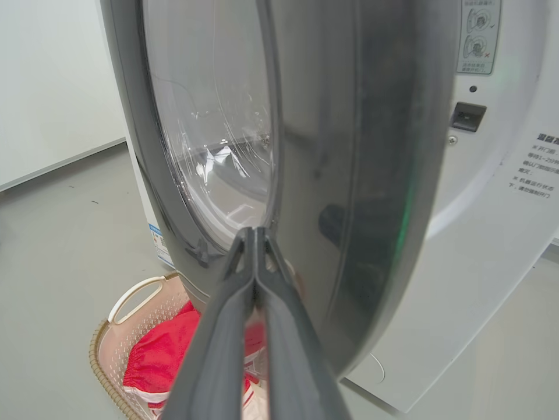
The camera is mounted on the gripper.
Would the spot at pixel [137, 216] be farther from the viewpoint than the spot at pixel [94, 175]? Answer yes or no. No.
i need the depth for the spot at pixel [55, 397] 40.2 centimeters.
For the spot at pixel [460, 228] and the spot at pixel [541, 301], whose distance to the camera is larger? The spot at pixel [541, 301].
Which is further off, the spot at pixel [153, 304] or the spot at pixel [21, 73]? The spot at pixel [21, 73].
Estimate the real-world distance between the spot at pixel [94, 175] and the spot at pixel [541, 301]. 142.5 centimeters.
Determine the distance from the spot at pixel [153, 304] to the spot at pixel [21, 73]. 82.8 centimeters.
In three-dimensional space, how far apart are the spot at pixel [55, 397] and the spot at pixel [137, 216]? 54.3 centimeters.
